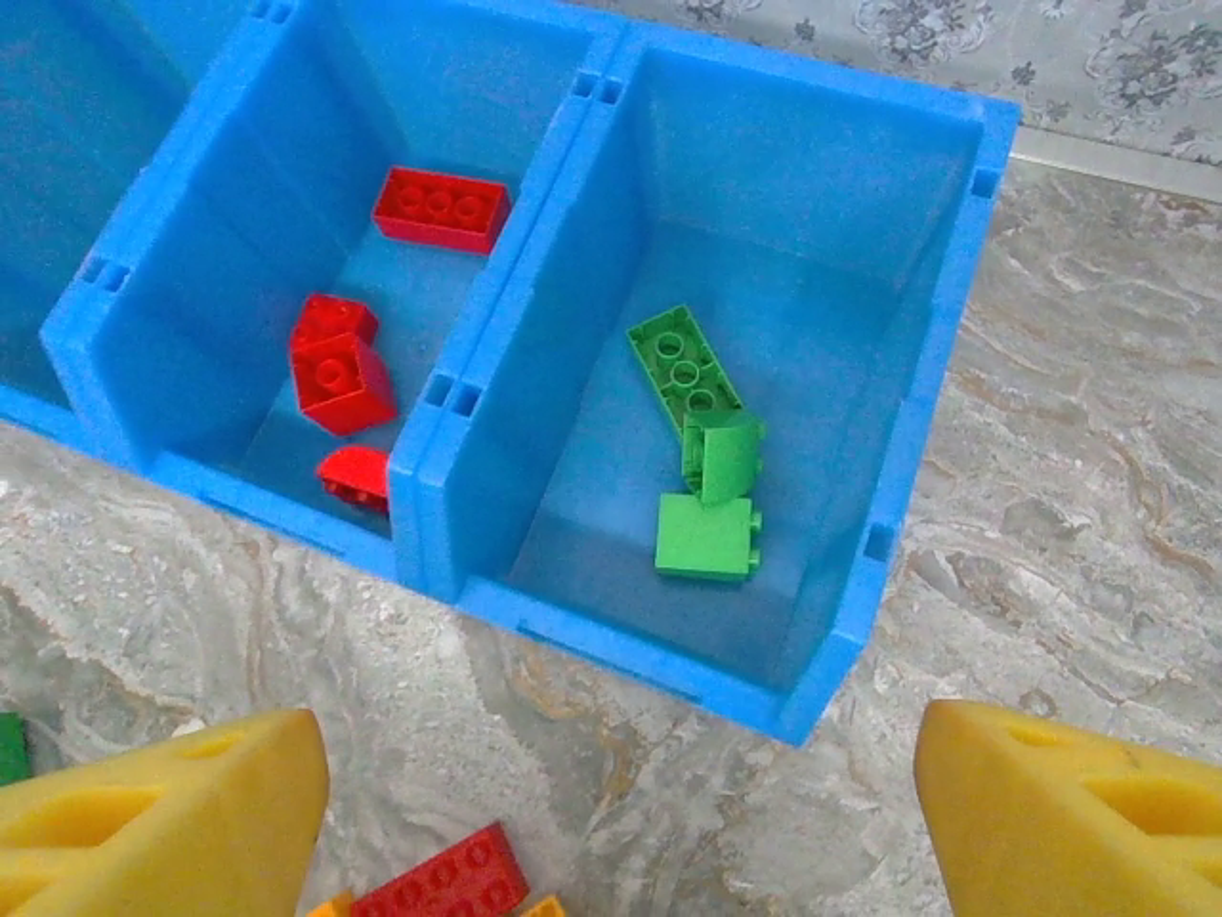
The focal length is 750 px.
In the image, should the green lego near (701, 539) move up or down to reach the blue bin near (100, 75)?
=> up
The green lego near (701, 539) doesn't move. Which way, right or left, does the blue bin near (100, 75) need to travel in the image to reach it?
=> right
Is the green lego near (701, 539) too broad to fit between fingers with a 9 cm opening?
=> no
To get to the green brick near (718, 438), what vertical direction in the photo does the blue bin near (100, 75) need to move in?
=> down
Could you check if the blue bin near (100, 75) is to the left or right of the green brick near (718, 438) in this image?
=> left
